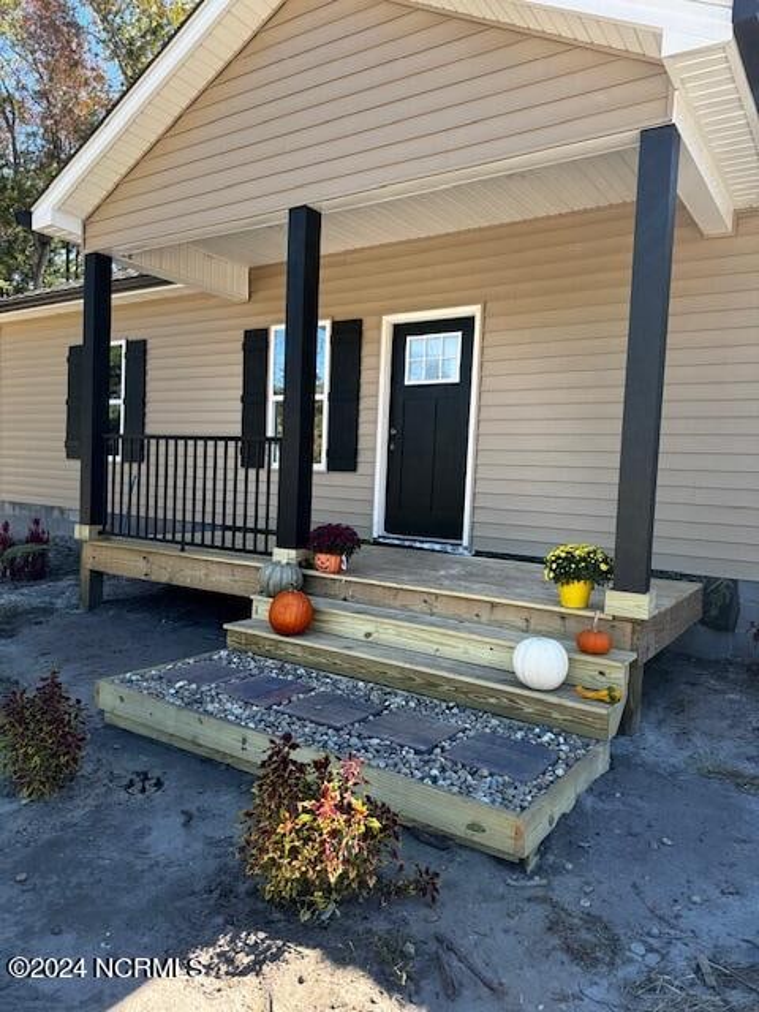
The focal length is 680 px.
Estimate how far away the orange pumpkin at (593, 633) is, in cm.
315.0
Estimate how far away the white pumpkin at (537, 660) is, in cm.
305.5
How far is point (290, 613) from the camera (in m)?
4.01
